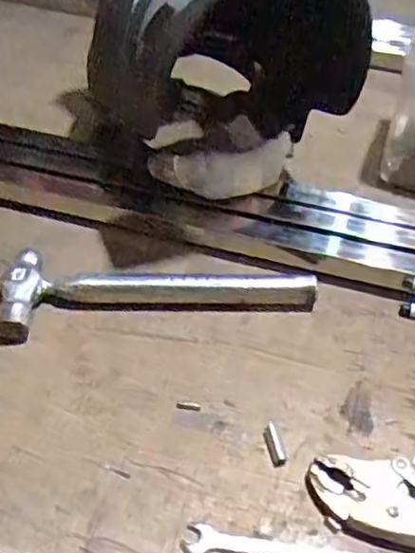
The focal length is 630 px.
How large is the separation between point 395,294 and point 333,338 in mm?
76

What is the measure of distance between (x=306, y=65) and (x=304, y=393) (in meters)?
0.302

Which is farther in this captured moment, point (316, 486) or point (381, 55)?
point (381, 55)

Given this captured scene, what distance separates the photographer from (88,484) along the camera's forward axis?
45.6 cm

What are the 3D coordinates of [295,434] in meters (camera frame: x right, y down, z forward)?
(0.068, 0.121, 0.484)

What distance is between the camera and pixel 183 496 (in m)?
0.455

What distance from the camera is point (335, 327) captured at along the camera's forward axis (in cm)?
55.4

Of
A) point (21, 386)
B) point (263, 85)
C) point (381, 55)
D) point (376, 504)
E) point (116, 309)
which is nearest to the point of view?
point (376, 504)

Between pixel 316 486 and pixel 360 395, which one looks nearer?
pixel 316 486

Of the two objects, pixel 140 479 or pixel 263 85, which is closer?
pixel 140 479

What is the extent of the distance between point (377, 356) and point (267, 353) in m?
0.095

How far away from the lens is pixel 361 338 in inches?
21.62

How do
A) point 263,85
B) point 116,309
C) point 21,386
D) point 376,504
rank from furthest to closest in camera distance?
point 263,85, point 116,309, point 21,386, point 376,504

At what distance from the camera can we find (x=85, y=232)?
2.015 feet

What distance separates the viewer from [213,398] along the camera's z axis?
504 millimetres

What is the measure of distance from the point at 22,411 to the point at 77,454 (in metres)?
0.058

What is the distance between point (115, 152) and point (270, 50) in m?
0.173

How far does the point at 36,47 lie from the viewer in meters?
0.819

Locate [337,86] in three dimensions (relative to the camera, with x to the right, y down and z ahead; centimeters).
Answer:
(12.9, -18.9, 61.7)

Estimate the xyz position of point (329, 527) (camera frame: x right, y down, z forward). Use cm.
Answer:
(8.4, 17.4, 44.0)

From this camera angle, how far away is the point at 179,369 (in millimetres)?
518

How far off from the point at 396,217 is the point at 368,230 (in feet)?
0.113

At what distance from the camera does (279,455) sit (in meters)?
0.472
